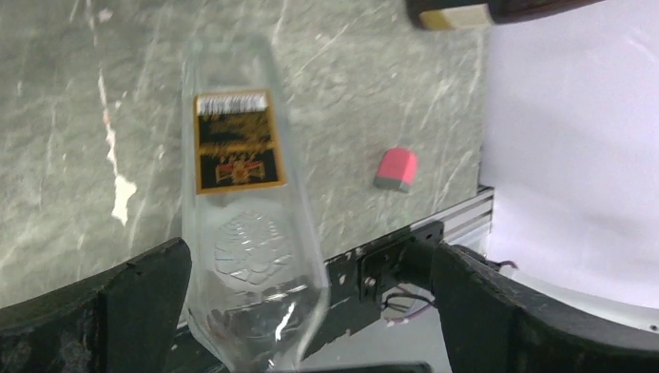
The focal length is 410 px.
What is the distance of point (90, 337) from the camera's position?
8.5 cm

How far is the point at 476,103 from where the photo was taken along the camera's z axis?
27.03 inches

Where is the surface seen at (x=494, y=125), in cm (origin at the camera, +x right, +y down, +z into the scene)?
(30.4, -11.2, 75.8)

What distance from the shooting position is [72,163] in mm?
286

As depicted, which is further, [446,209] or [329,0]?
[446,209]

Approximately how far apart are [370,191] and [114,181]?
30.6 cm

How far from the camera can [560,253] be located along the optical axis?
719mm

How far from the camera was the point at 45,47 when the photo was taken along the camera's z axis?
0.26 m

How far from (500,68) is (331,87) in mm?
426

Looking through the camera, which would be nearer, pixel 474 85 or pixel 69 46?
pixel 69 46

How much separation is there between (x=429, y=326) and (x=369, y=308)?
196 mm

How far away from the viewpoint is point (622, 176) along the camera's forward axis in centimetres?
63.1

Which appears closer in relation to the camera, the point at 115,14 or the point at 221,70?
the point at 115,14

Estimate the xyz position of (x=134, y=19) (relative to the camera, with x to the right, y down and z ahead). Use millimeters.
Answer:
(-141, -121, 297)

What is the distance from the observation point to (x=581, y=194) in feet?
2.22

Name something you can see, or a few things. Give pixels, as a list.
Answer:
- wine bottle (243, 252)

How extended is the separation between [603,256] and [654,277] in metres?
0.07

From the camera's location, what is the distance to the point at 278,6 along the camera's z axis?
38.1 centimetres
